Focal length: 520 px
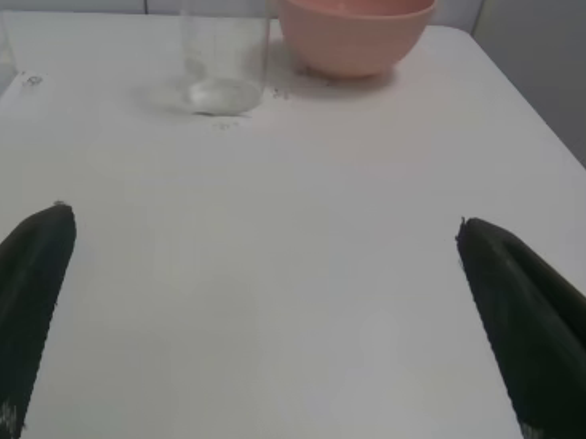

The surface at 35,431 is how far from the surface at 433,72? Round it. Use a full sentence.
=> From the surface at 433,72 to the surface at 35,431 it is 50 centimetres.
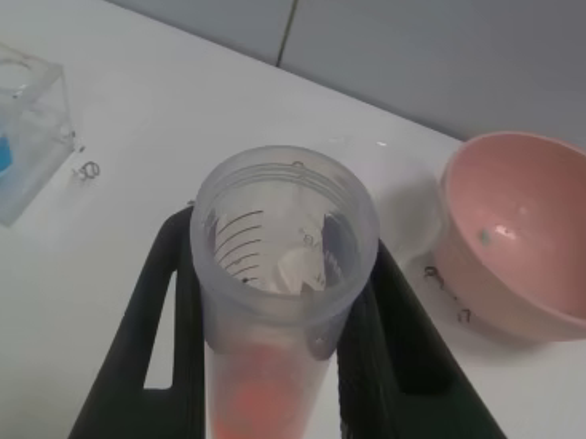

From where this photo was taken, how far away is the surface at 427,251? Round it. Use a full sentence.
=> The surface at 427,251 lies at roughly 40 centimetres from the camera.
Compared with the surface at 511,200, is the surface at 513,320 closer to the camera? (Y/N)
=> Y.
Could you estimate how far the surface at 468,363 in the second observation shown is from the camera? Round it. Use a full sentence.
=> Seen from the camera, the surface at 468,363 in the second observation shown lies at a depth of 35 centimetres.
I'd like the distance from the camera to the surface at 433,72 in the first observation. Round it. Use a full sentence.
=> The surface at 433,72 in the first observation appears at a camera distance of 57 centimetres.
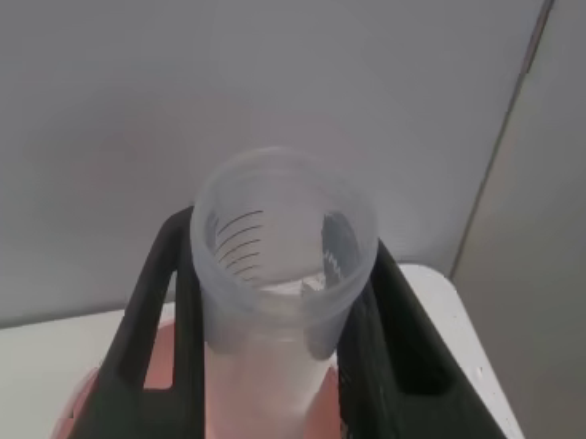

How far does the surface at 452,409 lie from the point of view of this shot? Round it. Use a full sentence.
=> In camera coordinates, the surface at 452,409 has a depth of 8 centimetres.
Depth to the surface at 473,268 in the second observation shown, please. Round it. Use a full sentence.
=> Measured from the camera, the surface at 473,268 in the second observation shown is 32 centimetres away.
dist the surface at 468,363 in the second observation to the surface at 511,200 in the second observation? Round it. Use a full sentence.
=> The Euclidean distance from the surface at 468,363 in the second observation to the surface at 511,200 in the second observation measures 13 centimetres.
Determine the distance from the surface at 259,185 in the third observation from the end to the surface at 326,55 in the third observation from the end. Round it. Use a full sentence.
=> The distance from the surface at 259,185 in the third observation from the end to the surface at 326,55 in the third observation from the end is 17 centimetres.
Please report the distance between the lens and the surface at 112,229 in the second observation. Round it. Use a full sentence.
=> The surface at 112,229 in the second observation sits 34 centimetres from the camera.
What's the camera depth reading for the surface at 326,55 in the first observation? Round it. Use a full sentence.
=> Measured from the camera, the surface at 326,55 in the first observation is 49 centimetres away.
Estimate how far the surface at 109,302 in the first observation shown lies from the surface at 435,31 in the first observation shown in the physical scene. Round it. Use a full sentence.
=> The surface at 109,302 in the first observation shown lies at a distance from the surface at 435,31 in the first observation shown of about 54 centimetres.
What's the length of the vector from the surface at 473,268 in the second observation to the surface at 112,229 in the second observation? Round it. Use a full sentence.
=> The surface at 112,229 in the second observation lies at a distance from the surface at 473,268 in the second observation of about 23 centimetres.
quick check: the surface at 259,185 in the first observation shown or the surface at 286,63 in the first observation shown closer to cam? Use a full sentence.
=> Measured from the camera, the closer of the surface at 259,185 in the first observation shown and the surface at 286,63 in the first observation shown is the surface at 259,185 in the first observation shown.
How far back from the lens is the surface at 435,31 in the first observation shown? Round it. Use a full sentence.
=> The image puts the surface at 435,31 in the first observation shown at a depth of 66 centimetres.
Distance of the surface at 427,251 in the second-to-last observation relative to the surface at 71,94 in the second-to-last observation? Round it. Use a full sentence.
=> Going straight from the surface at 71,94 in the second-to-last observation to the surface at 427,251 in the second-to-last observation covers 30 centimetres.
